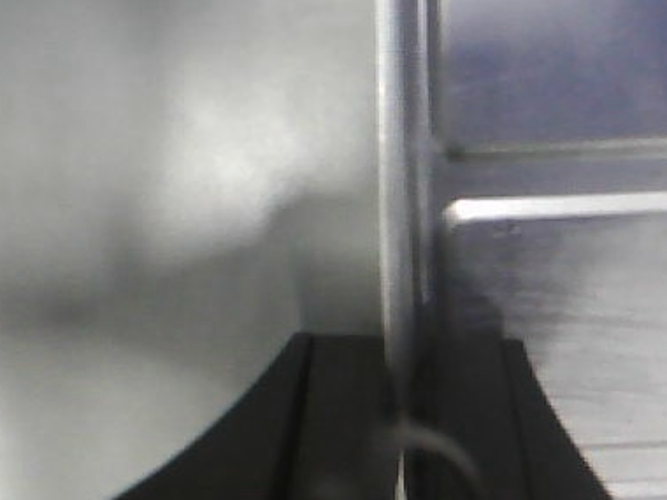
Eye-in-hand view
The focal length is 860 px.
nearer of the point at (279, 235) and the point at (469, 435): the point at (469, 435)
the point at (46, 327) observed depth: 13.3 cm
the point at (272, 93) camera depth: 12.3 cm
